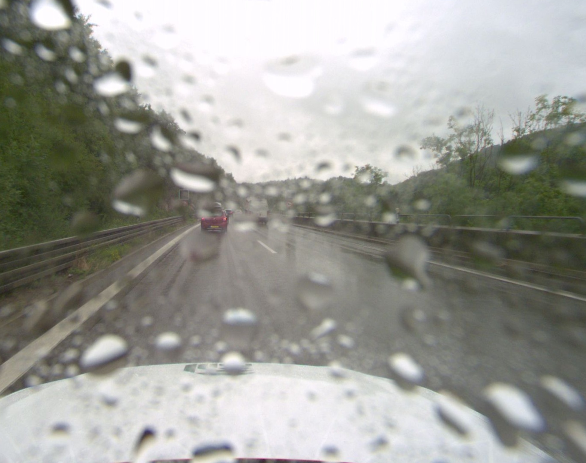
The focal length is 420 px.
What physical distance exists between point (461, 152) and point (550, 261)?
72.6ft

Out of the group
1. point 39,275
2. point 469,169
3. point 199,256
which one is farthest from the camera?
point 199,256

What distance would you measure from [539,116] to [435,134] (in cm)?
799

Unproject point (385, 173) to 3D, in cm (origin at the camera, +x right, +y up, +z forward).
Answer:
(850, 581, 4357)

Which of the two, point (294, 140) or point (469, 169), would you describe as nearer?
point (469, 169)

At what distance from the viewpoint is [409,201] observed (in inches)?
745

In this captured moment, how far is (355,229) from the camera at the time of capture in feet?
80.1

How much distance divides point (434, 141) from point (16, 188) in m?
33.3

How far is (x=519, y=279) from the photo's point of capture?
384 inches

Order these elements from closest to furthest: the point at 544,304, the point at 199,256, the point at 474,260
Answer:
the point at 544,304, the point at 474,260, the point at 199,256

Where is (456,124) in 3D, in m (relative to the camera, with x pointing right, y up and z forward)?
(11.79, 8.15, 34.25)

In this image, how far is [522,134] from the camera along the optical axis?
98.6 ft

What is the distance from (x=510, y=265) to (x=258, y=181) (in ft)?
127

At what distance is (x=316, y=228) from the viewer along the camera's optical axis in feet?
160

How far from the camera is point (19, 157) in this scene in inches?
389

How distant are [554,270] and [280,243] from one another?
3906 cm

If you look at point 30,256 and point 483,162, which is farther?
point 483,162

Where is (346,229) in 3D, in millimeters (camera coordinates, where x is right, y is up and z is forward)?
(2835, 161, 26184)

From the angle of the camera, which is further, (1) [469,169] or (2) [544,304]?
(1) [469,169]

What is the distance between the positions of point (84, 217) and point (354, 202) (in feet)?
116

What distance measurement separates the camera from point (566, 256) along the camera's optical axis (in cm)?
1046

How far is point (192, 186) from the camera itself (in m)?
45.2

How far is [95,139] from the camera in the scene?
20836 mm
